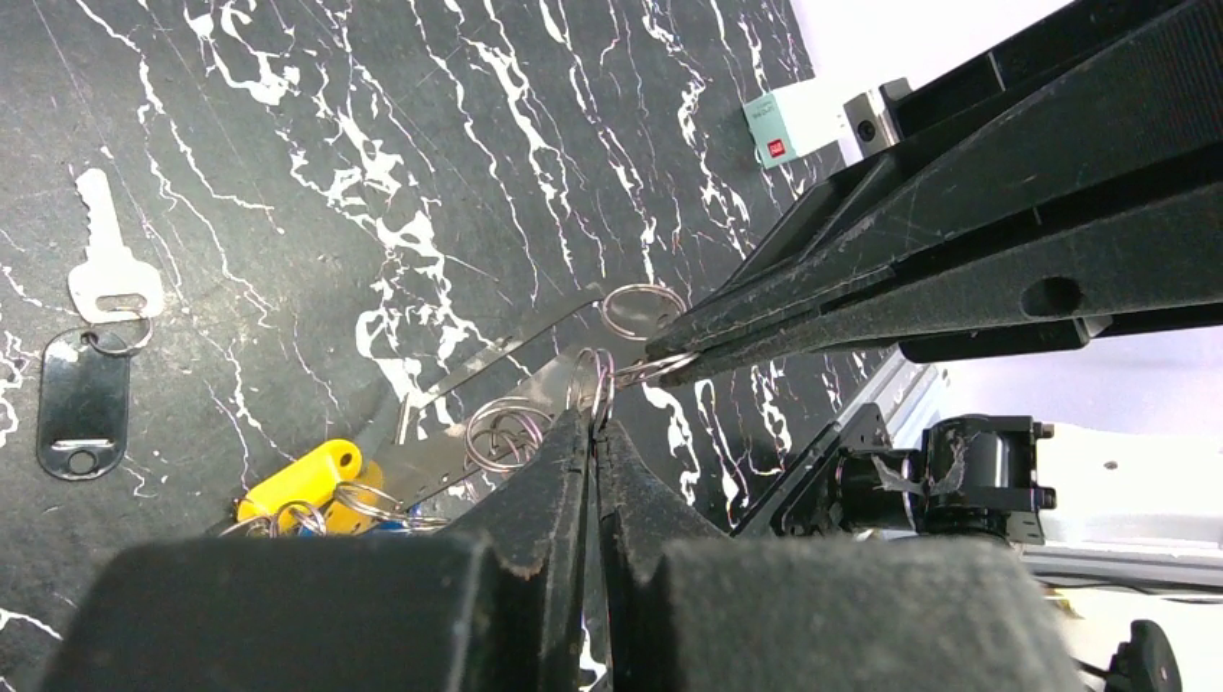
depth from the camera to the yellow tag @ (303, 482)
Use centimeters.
Looks like 23.0 cm.

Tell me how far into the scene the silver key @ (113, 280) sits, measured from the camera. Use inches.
It's about 8.2 in away.

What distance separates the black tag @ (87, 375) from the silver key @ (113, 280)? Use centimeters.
~3.3 cm

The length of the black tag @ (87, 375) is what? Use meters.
I'd guess 0.048 m.

